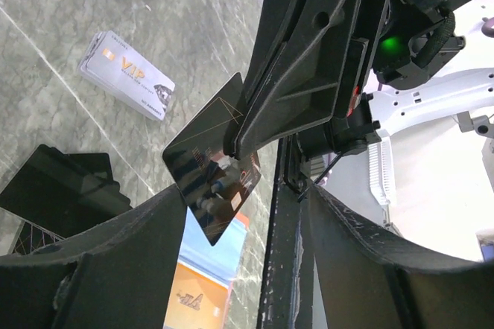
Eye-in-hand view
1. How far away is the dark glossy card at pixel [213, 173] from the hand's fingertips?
1.8 cm.
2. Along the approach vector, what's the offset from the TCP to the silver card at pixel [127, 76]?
17.5 cm.
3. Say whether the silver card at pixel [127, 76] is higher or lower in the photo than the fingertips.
Higher.
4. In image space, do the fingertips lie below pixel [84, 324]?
No.
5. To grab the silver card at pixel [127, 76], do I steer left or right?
Left.
